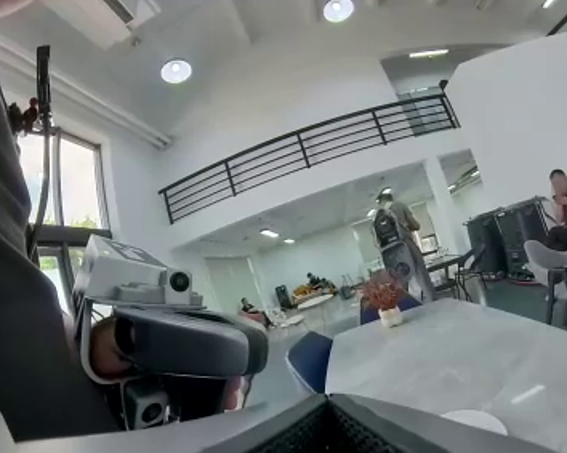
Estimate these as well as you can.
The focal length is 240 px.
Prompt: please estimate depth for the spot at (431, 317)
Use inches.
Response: 32.7 inches.

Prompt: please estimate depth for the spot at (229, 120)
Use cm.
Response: 486.2 centimetres.

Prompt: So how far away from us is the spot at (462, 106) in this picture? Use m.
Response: 3.530 metres.

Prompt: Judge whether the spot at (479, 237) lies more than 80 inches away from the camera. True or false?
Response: True.

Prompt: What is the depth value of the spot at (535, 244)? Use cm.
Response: 118.6 centimetres.

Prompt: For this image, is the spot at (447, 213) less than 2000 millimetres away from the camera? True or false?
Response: False.

